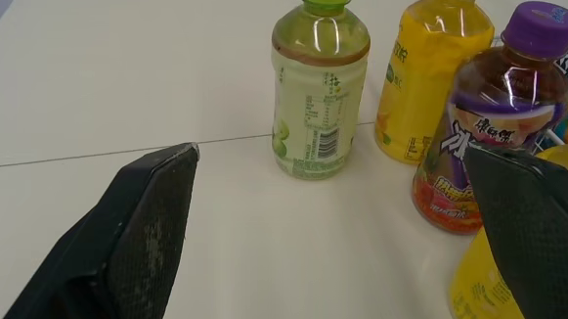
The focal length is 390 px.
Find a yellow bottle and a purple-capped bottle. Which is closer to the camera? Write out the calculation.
Yellow bottle: pixel (446, 28), depth ≈ 23.9 cm
Purple-capped bottle: pixel (508, 95), depth ≈ 19.2 cm
Depths: 19.2 < 23.9
Closer: purple-capped bottle
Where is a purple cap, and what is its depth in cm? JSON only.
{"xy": [542, 29], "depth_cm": 17.9}
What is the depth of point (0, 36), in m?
0.435
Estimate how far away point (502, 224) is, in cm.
8.5
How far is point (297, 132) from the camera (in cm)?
26.3
